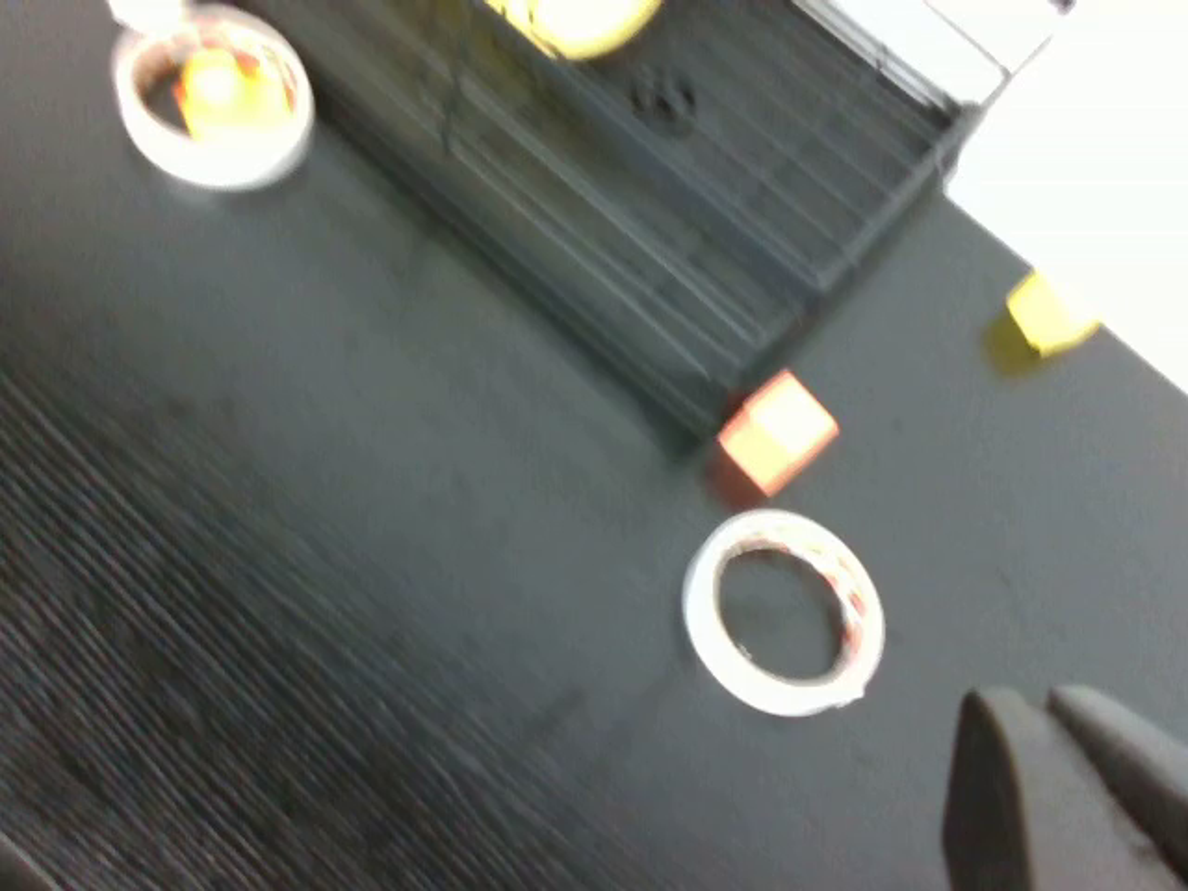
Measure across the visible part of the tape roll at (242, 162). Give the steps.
True size ≈ 9.3 cm
Opposite edges: (129, 134), (303, 69)
Size in the image = √((303 − 129)² + (134 − 69)²) = 186 px
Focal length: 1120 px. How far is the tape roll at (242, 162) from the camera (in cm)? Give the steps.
Depth = focal length × true size / size in the image = 1120 × 9.3 / 186 = 56.0 cm
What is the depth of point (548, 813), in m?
0.48
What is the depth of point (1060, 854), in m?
0.08
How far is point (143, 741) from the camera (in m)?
0.45
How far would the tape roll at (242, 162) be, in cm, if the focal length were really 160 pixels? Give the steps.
Depth = focal length × true size / size in the image = 160 × 9.3 / 186 = 8.0 cm
